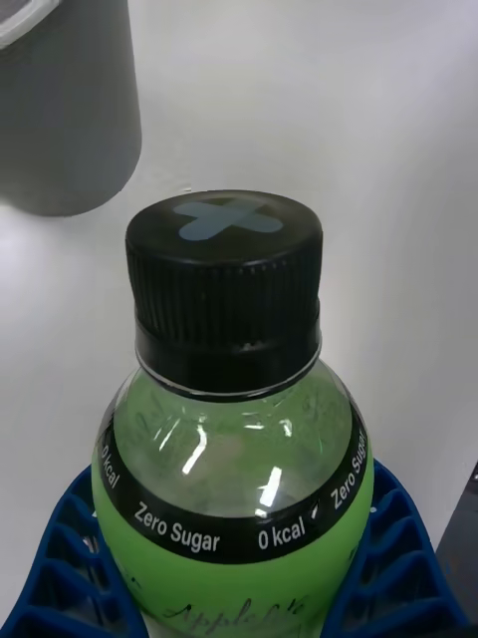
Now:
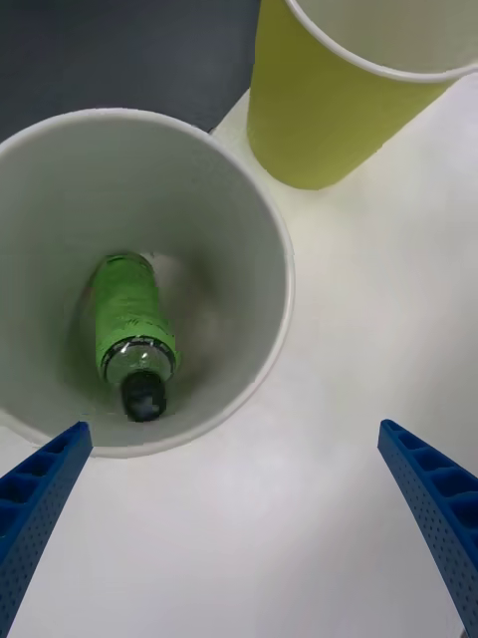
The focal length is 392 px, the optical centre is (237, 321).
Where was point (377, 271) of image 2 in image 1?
[334, 48]
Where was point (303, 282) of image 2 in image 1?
[240, 69]
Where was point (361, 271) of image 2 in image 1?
[314, 49]
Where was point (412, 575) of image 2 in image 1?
[409, 400]
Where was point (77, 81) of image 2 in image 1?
out of view
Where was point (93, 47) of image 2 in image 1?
out of view
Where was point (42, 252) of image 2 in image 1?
out of view
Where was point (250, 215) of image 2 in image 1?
out of view
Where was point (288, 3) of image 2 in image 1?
out of view
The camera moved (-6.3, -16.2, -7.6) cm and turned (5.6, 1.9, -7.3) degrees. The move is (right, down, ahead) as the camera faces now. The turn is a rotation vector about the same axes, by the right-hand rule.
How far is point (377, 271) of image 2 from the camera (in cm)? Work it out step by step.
Same point in image 1: (334, 48)
Lens distortion: small
With the camera's turn undone = (334, 48) rotated by (-5.6, -1.9, 7.3) degrees = (344, 116)
Disparity in y = 116 − 271 = -155 px
Pixels from centre = 116 − 321 = -205 px
Depth = (focal length × move down − pixels from centre × move ahead) ÷ disparity = (392 × (-16.2) − (-205) × (-7.6)) ÷ (-155) = (-6350.4 − 1558) ÷ (-155) = -7908.4 ÷ (-155) = 51.0 cm
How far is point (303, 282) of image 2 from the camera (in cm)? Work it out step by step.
Same point in image 1: (240, 69)
Lens distortion: small
With the camera's turn undone = (240, 69) rotated by (-5.6, -1.9, 7.3) degrees = (255, 122)
Disparity in y = 122 − 282 = -160 px
Pixels from centre = 122 − 321 = -199 px
Depth = (focal length × move down − pixels from centre × move ahead) ÷ disparity = (392 × (-16.2) − (-199) × (-7.6)) ÷ (-160) = (-6350.4 − 1512.4) ÷ (-160) = -7862.8 ÷ (-160) = 49.1 cm
